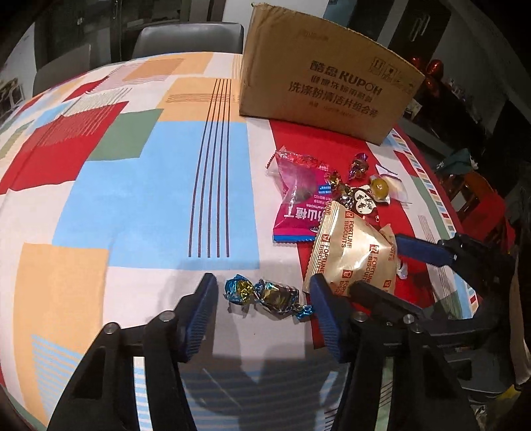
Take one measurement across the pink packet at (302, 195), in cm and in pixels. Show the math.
Real size ≈ 3.8 cm
Opposite edges: (283, 196), (331, 195)
Apparent size = sqrt((331 - 283)^2 + (196 - 195)^2) = 48 px
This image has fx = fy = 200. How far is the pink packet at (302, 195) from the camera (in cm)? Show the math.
Depth = focal length * real size / apparent size = 200 * 3.8 / 48 = 15.8 cm
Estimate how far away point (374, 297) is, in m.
0.107
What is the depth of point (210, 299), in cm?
10.4
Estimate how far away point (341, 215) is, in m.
0.138
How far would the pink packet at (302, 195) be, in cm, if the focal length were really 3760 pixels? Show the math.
Depth = focal length * real size / apparent size = 3760 * 3.8 / 48 = 297.7 cm
